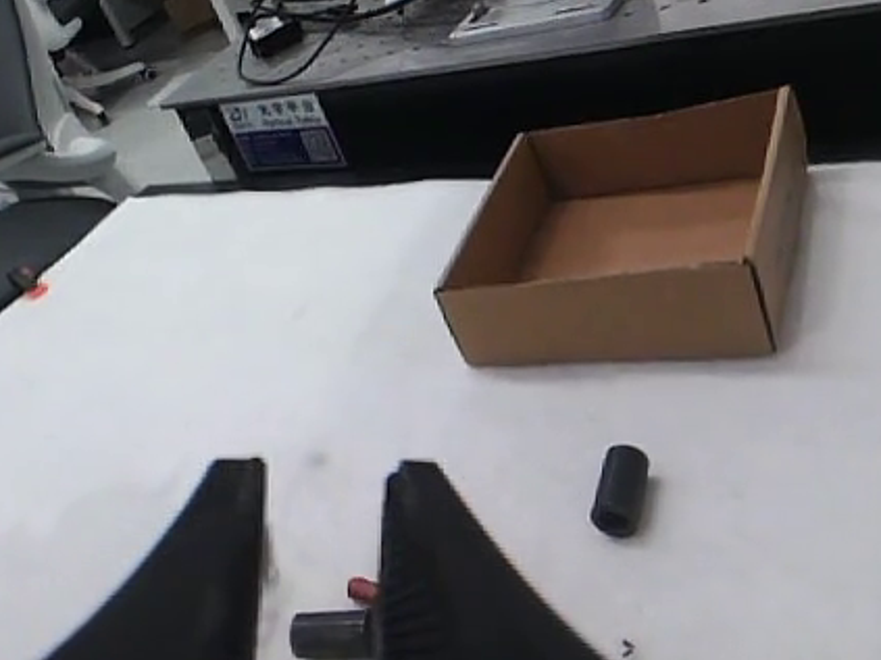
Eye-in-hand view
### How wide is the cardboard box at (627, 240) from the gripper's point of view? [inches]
My estimate is 6.3 inches.

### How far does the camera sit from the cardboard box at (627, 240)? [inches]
Around 22.0 inches.

